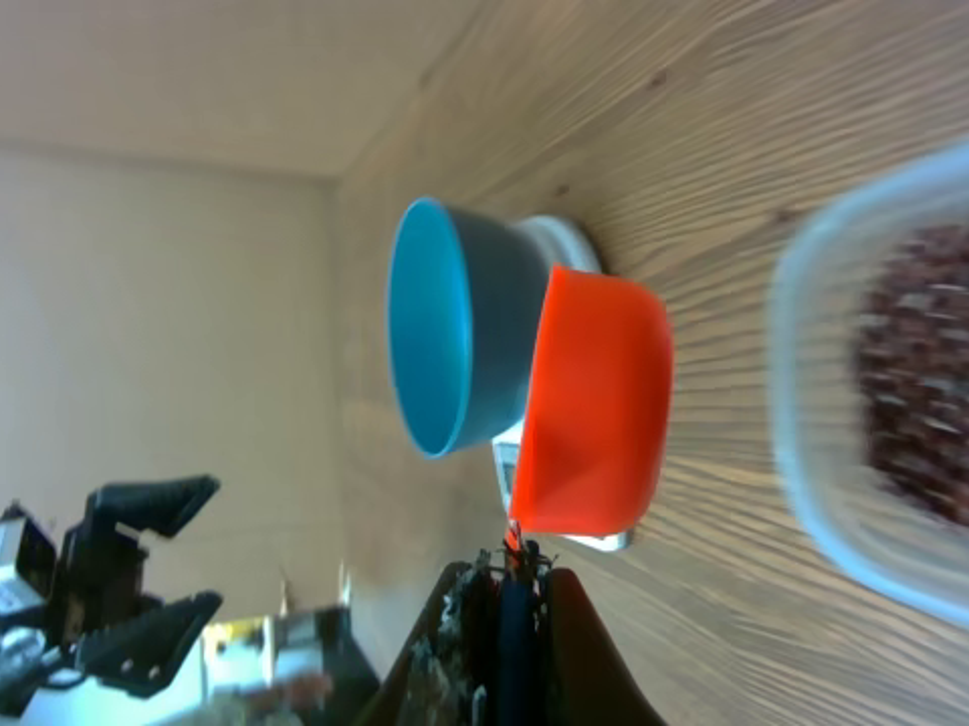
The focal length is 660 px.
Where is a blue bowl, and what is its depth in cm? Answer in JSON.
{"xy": [467, 271], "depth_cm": 35.7}
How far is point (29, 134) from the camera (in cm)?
88.0
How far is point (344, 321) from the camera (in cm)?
109.4
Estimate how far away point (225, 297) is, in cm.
106.8
